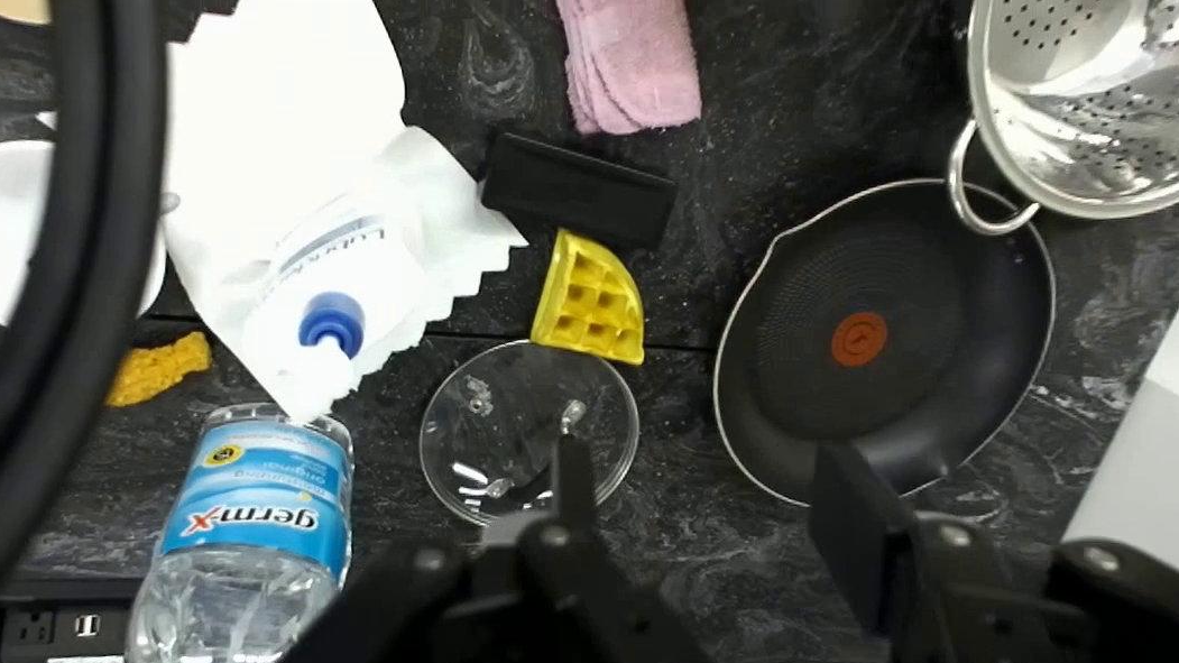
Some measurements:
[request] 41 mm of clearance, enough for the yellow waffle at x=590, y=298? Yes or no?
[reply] No
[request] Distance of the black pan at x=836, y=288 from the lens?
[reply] 624 mm
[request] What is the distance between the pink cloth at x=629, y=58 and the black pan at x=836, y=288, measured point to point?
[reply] 242 mm
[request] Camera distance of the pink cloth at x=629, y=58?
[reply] 500 mm
